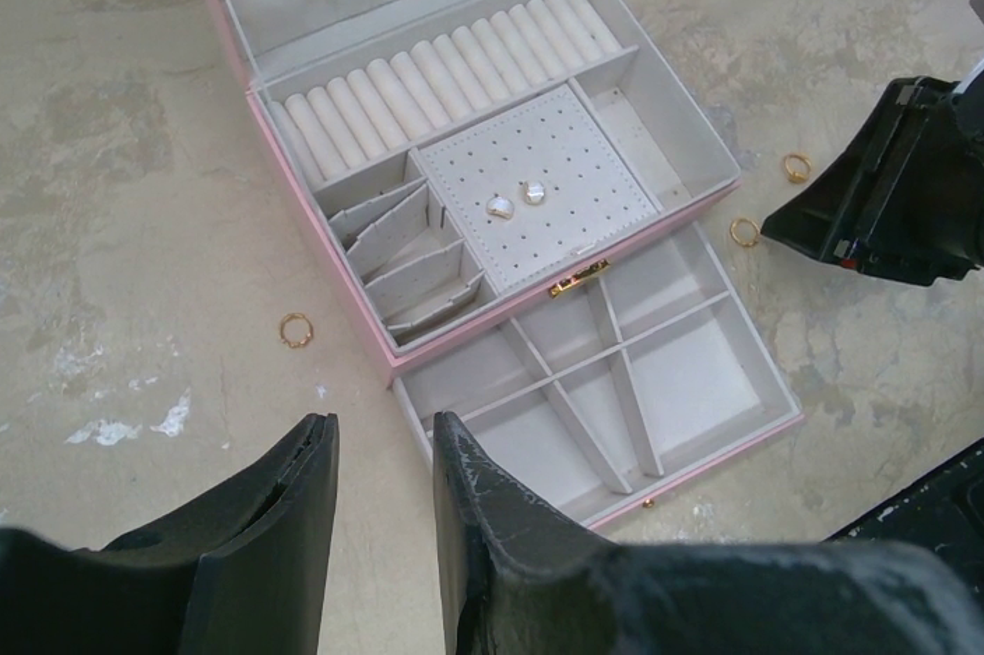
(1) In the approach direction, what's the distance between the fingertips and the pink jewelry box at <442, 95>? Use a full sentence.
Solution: The forward offset of the pink jewelry box at <442, 95> from the gripper's fingertips along the gripper's axis is 9.9 in.
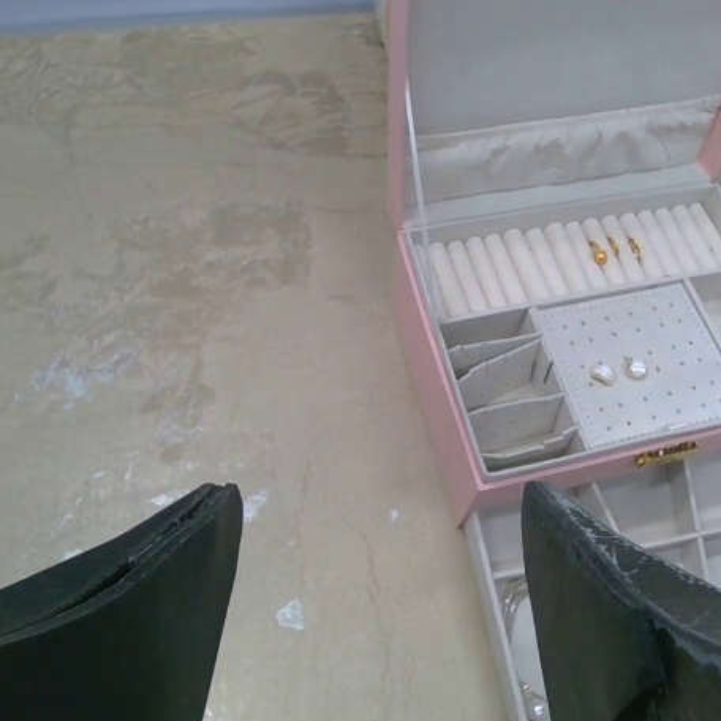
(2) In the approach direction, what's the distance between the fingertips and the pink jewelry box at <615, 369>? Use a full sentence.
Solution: The forward offset of the pink jewelry box at <615, 369> from the gripper's fingertips along the gripper's axis is 7.6 in.
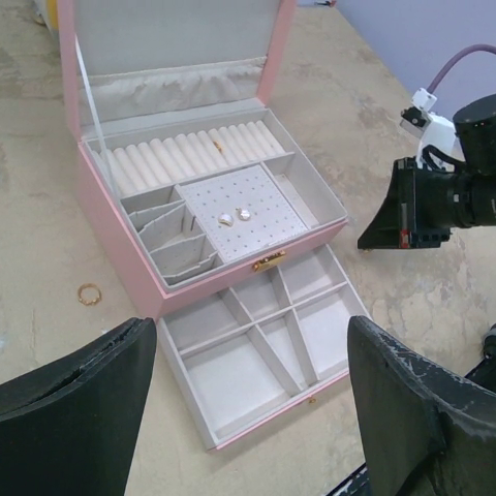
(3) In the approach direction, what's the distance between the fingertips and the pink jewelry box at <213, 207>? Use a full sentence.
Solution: The forward offset of the pink jewelry box at <213, 207> from the gripper's fingertips along the gripper's axis is 9.5 in.
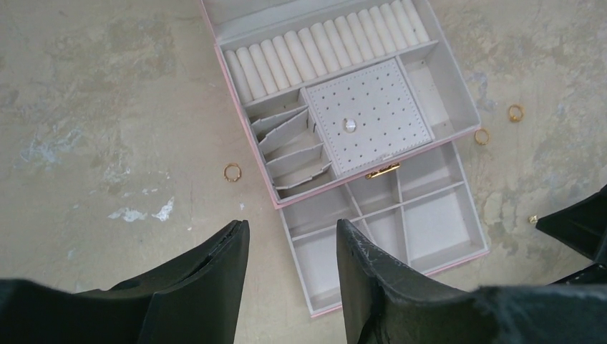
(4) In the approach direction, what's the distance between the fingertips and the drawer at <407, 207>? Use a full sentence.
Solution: The forward offset of the drawer at <407, 207> from the gripper's fingertips along the gripper's axis is 5.5 in.
